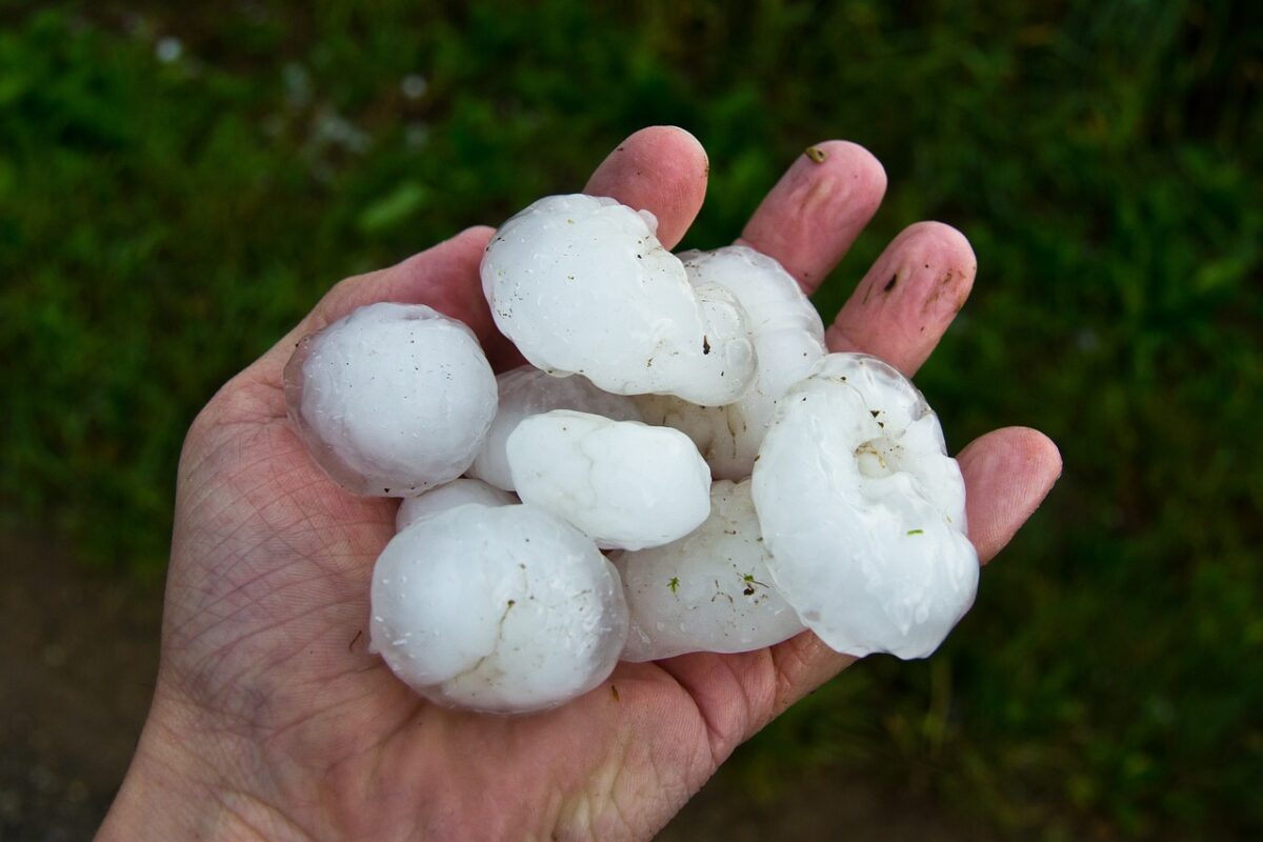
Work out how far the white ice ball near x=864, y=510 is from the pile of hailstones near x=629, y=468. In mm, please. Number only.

46

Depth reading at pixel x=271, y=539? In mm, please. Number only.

380

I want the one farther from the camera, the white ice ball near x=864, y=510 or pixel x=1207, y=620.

pixel x=1207, y=620

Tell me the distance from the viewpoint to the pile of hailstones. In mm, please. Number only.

363

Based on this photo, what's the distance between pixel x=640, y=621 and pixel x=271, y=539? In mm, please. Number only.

77

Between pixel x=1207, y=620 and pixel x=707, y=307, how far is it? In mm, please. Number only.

181

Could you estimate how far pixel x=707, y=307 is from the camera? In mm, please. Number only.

385

